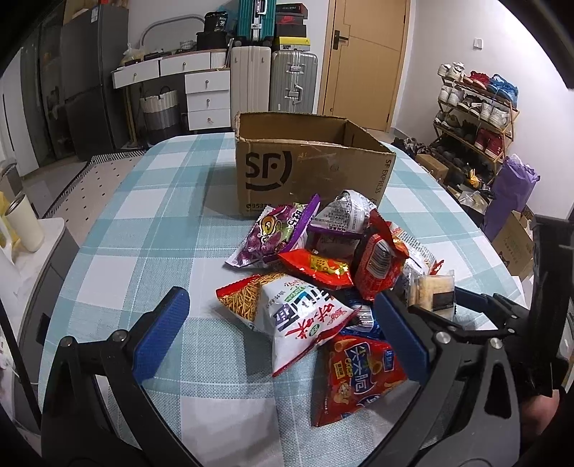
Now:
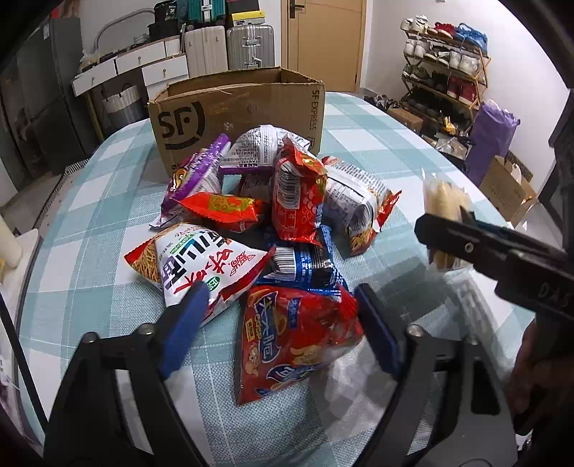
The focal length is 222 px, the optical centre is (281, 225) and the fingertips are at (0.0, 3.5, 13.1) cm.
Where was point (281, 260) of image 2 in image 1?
[362, 316]
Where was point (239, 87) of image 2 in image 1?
[328, 146]
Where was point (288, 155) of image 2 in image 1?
[380, 232]
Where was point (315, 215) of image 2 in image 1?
[393, 283]
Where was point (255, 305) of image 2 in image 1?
[346, 351]
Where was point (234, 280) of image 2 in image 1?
[327, 328]
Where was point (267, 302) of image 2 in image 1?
[360, 350]
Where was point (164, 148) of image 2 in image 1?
[244, 187]
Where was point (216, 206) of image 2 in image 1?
[317, 266]
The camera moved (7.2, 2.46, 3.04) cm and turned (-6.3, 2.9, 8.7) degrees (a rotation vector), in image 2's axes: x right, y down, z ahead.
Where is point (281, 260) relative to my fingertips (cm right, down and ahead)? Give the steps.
In image 1: (362, 316)
Lens distortion: too large to triangulate
Depth by eye ≈ 15.0 cm
Right of the camera = (x − centre x) × depth ÷ focal length = (281 − 281) × 15.0 ÷ 222 = 0.0 cm
Down from the camera = (y − centre y) × depth ÷ focal length = (260 − 225) × 15.0 ÷ 222 = 2.4 cm
Offset = (right, down, depth) − fingertips = (0.0, 2.4, 15.0) − (0.0, 3.5, 13.1) = (0.0, -1.1, 1.9) cm
Is that point where the fingertips would close? no
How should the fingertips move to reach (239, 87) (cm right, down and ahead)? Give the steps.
In image 1: (328, 146)
Lens distortion: too large to triangulate
Depth by eye ≈ 20.0 cm
Right of the camera ≈ -4.5 cm
Down from the camera ≈ -14.7 cm
Offset = (right, down, depth) − fingertips = (-4.5, -14.7, 20.0) − (0.0, 3.5, 13.1) = (-4.5, -18.2, 6.9) cm
Is that point where the fingertips would close? no
